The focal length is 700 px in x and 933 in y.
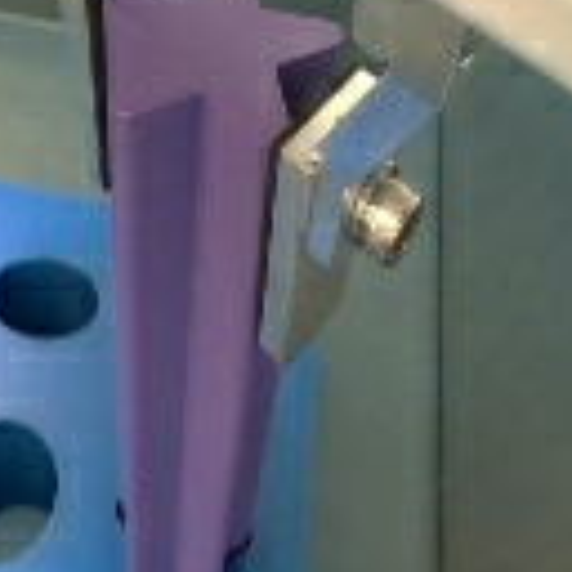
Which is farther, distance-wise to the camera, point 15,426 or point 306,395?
point 306,395

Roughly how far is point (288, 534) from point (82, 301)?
11.5 cm

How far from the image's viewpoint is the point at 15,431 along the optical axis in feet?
0.791

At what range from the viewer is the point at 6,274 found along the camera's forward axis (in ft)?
0.905

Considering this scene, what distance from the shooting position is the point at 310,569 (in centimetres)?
28.2

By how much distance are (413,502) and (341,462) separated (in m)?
0.032

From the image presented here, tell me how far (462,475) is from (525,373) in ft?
0.134

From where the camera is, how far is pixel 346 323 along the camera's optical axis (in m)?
0.349

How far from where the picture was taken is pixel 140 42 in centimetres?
12.7

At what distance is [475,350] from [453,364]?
11mm

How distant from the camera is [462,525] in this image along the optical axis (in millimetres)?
289

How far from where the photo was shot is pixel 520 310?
322 mm

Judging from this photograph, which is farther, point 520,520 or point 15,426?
point 520,520

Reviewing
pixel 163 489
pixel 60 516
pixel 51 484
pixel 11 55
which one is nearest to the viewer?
pixel 163 489

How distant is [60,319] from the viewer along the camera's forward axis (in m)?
0.293

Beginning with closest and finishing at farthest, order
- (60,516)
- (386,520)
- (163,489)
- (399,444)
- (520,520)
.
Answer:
1. (163,489)
2. (60,516)
3. (520,520)
4. (386,520)
5. (399,444)

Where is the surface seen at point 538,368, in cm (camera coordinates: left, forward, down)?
(-10.1, 30.1, 2.6)

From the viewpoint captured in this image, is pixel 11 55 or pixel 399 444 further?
pixel 11 55

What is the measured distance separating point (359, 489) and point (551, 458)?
7.5 cm

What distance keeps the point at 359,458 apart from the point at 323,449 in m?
0.016

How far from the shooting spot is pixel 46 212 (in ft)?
0.958

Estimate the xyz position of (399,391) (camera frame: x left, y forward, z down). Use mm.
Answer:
(-52, 334, 37)

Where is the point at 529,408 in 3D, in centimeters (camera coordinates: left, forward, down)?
(-9.6, 29.5, 3.8)
